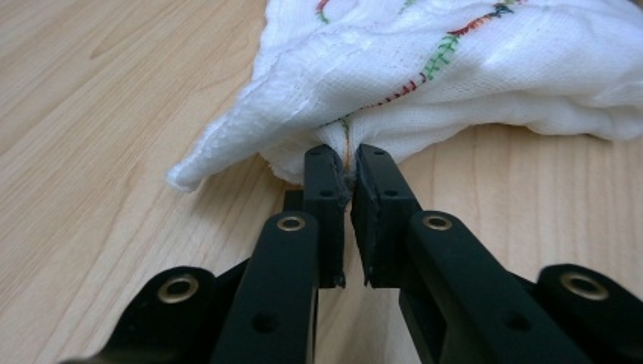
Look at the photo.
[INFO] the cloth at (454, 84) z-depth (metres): 0.104
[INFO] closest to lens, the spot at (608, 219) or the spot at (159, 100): spot at (608, 219)
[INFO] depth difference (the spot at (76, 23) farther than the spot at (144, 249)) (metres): 0.059
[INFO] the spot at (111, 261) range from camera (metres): 0.114
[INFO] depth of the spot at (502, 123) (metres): 0.143
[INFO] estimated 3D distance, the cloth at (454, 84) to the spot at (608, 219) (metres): 0.081
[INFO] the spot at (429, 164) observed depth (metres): 0.132
